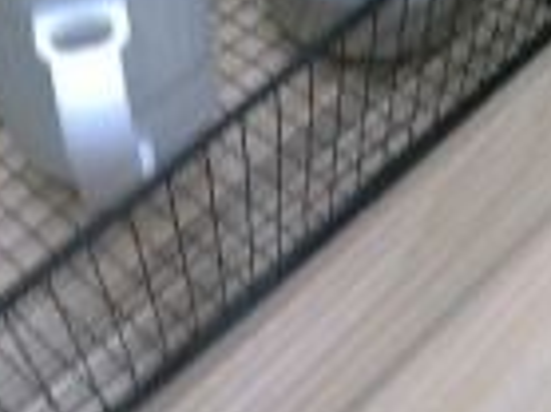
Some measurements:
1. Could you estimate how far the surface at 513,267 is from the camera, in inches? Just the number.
12.3
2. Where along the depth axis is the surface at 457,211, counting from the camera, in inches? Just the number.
12.8
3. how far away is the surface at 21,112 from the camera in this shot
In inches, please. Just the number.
11.0
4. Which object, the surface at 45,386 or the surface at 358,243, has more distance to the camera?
surface at 358,243
